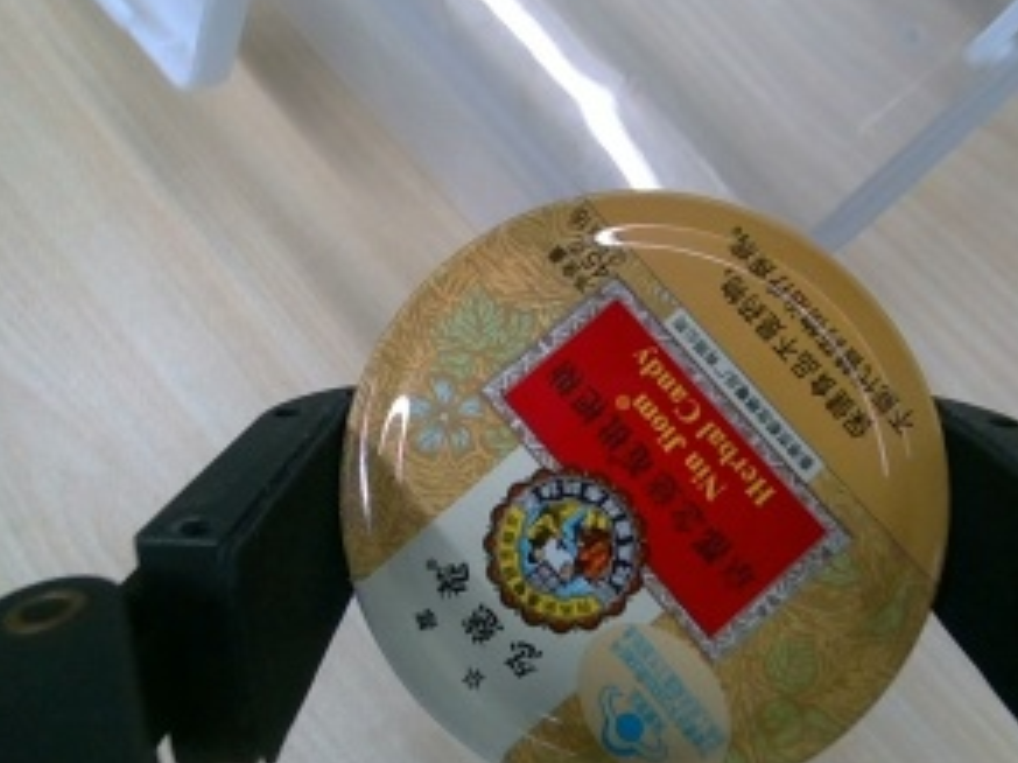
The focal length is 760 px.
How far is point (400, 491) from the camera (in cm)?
8.2
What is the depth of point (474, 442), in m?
0.082
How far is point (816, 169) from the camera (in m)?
0.239
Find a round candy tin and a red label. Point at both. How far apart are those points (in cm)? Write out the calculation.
Round candy tin: at (645, 498), depth ≈ 8.1 cm
Red label: at (624, 421), depth ≈ 8.1 cm
Offset in the image plane ≈ 0.8 cm
Depth offset = 8.1 − 8.1 = 0.0 cm
Straight-line distance = √(offset in the image plane² + depth offset²) = √(0.8² + 0.0²) = 0.8 cm
